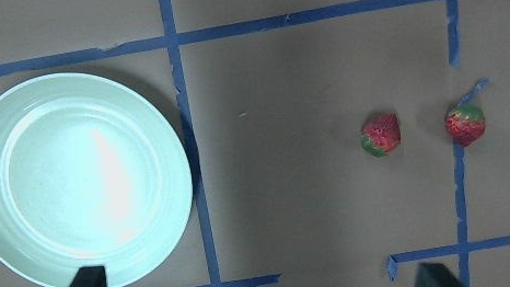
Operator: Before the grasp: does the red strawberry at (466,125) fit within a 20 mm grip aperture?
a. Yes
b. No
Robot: b. No
